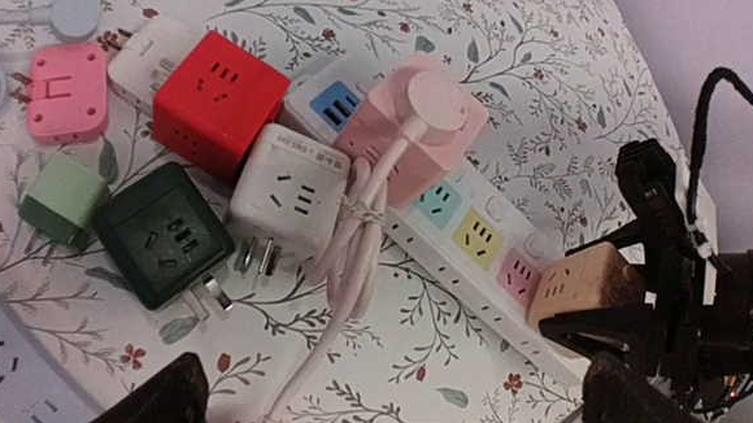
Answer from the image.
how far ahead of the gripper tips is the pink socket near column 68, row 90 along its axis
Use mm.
157 millimeters
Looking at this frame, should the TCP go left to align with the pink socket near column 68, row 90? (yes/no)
yes
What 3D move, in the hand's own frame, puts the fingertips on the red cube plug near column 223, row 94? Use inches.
left: 3.7 inches / up: 0.9 inches / forward: 6.2 inches
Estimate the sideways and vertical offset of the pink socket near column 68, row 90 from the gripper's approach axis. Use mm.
left: 204 millimeters / up: 32 millimeters
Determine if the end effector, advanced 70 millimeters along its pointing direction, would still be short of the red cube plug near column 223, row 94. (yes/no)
yes
